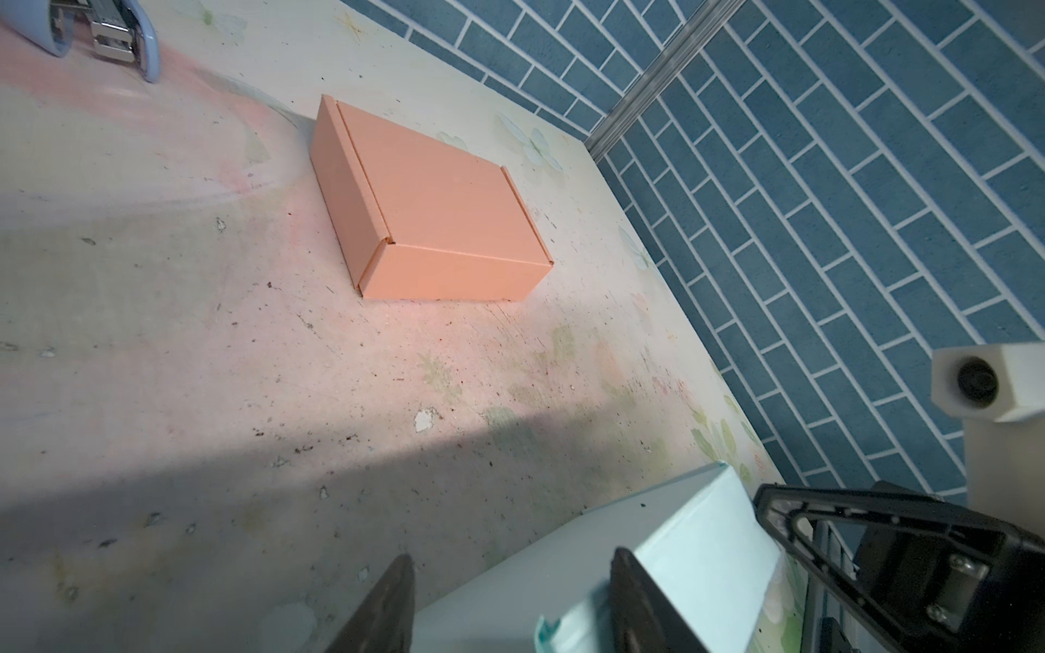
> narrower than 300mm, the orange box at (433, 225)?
Yes
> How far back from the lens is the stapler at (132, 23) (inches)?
7.0in
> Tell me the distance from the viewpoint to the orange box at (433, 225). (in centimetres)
22.1cm
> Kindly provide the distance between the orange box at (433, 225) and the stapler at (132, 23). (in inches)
6.4in
